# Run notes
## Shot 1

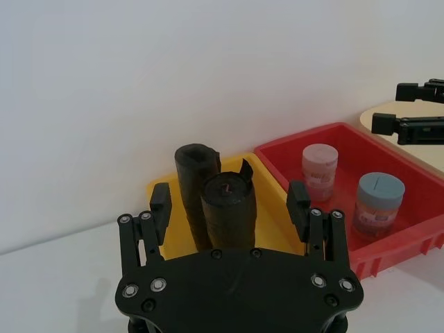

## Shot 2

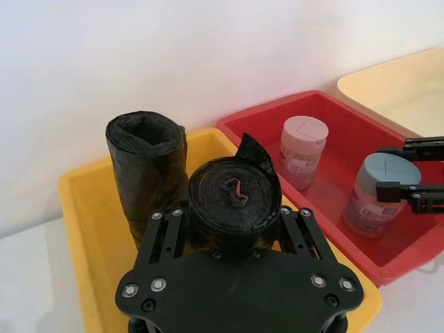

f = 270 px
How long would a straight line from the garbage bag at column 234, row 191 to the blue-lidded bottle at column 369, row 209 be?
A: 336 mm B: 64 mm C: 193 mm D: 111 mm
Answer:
C
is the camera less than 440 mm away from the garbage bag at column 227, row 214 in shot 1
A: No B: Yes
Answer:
B
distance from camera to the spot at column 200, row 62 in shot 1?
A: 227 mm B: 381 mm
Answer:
B
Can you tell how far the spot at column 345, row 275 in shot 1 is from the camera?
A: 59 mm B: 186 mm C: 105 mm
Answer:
C
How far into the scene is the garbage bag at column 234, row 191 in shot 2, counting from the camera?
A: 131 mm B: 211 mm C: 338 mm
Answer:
A
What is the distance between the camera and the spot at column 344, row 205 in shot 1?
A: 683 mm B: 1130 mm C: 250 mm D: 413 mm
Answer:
D
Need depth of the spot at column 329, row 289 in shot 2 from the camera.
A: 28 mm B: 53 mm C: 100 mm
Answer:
C
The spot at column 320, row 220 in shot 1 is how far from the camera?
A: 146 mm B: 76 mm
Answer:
A
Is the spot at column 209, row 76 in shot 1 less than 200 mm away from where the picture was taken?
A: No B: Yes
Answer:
A
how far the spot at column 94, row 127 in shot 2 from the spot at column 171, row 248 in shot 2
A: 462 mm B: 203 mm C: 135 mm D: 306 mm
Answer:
B
